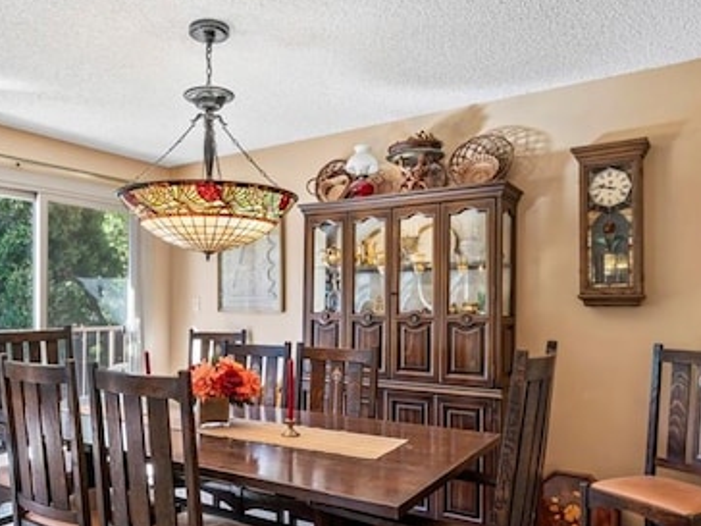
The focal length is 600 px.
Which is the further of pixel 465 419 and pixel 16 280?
pixel 16 280

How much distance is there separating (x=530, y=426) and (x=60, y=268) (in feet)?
11.7

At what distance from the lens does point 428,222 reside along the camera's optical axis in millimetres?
3548

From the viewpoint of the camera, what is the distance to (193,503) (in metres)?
1.67

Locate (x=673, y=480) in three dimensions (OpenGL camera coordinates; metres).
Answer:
(1.44, -1.00, -2.91)

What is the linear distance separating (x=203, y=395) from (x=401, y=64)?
1885 millimetres

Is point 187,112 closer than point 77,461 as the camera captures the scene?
No

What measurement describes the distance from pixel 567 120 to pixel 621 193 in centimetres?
51

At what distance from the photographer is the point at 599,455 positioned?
3.31 m

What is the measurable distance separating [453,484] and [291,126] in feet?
7.97

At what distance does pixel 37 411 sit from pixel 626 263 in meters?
2.83

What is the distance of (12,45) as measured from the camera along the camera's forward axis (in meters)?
2.61

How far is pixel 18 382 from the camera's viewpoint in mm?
1999

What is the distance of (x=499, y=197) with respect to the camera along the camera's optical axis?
3.34 m

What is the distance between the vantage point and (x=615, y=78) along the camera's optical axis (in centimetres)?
340

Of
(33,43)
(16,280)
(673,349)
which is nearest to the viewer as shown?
(33,43)

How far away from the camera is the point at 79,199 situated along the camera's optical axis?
14.2 ft

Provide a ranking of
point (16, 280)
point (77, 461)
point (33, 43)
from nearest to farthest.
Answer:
point (77, 461), point (33, 43), point (16, 280)

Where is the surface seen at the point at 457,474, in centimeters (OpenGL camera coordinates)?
(35, -72, -206)

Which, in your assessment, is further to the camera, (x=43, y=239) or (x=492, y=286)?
(x=43, y=239)

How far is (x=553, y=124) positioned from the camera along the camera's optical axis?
3.54 m

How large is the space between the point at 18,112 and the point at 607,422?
3.80m

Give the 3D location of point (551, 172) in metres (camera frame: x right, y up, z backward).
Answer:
(1.07, 0.48, -3.52)
